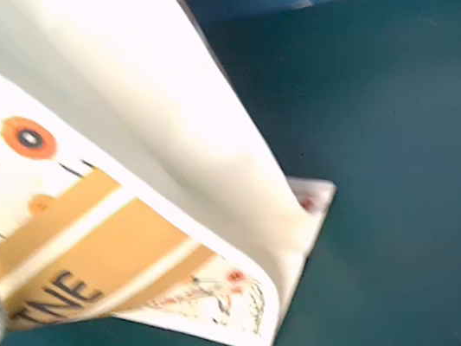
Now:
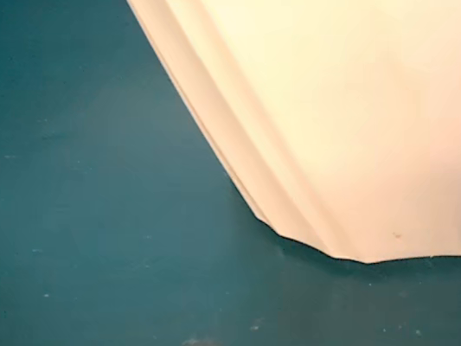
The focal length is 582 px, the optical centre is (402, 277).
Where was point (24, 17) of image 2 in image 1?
[396, 51]
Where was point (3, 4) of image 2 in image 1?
[380, 42]
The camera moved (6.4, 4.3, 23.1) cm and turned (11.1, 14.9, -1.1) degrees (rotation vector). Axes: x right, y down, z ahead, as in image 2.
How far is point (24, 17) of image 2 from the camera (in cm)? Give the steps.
In image 1: (396, 51)
Lens distortion: small, but non-square pixels can throw off triangulation
Estimated depth ≈ 32.5 cm
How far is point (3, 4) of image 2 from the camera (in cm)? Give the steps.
In image 1: (380, 42)
Lens distortion: small, but non-square pixels can throw off triangulation
Estimated depth ≈ 33.4 cm
